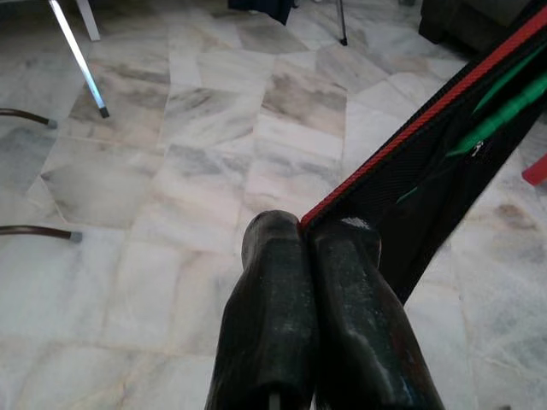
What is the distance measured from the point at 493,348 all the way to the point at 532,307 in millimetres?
175

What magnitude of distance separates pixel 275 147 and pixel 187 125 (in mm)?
303

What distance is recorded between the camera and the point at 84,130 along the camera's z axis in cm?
108.1

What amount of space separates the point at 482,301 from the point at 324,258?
98.7cm

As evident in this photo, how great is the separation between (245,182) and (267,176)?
0.071m

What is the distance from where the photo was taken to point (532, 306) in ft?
2.905

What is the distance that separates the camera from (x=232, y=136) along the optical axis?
1.124 metres

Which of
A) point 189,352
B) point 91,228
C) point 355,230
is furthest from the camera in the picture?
point 91,228

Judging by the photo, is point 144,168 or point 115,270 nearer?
point 115,270

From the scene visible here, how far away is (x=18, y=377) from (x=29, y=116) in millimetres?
727

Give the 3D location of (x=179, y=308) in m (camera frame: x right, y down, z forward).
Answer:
(-0.232, 0.242, 0.782)

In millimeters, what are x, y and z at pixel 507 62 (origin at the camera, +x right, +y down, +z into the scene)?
(46, -29, 70)

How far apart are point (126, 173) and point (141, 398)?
59.1cm

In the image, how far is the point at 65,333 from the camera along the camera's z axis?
0.726 m

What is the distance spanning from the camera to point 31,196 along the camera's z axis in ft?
2.973

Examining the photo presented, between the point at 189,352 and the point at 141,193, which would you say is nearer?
the point at 189,352

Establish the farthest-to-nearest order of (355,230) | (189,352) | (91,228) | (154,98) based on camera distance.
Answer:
(154,98)
(91,228)
(189,352)
(355,230)

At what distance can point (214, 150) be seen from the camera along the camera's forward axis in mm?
1076

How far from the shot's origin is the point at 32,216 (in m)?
0.873

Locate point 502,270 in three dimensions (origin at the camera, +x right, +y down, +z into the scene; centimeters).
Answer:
(60.6, 18.4, 94.0)

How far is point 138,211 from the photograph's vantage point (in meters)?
0.913

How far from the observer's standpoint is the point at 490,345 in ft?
2.677

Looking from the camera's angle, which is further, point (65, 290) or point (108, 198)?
point (108, 198)
